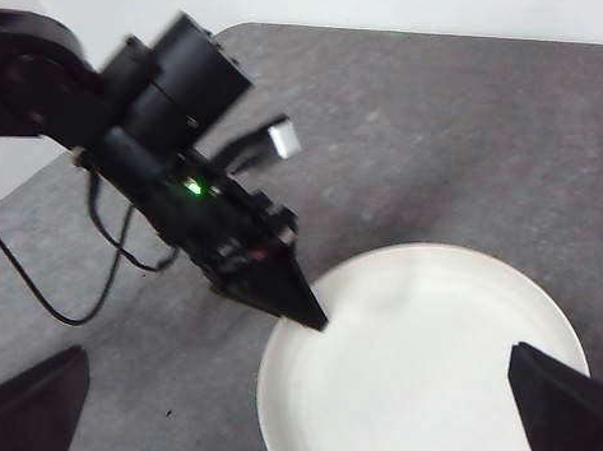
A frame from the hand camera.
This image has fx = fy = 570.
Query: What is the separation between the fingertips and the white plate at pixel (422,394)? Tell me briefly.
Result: Roughly 31.5 cm.
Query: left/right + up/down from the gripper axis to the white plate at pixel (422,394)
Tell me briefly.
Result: You'd move 8.8 cm to the right and 19.0 cm down.
